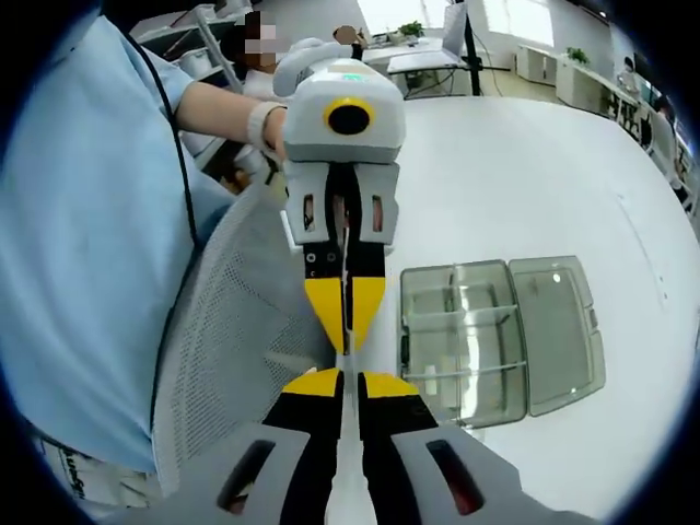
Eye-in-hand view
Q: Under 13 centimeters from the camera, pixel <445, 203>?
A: No
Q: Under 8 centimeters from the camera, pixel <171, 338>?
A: No
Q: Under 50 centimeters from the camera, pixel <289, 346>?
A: Yes
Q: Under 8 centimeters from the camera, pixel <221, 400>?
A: No
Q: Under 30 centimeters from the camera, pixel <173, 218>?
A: Yes
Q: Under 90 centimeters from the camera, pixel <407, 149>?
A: Yes
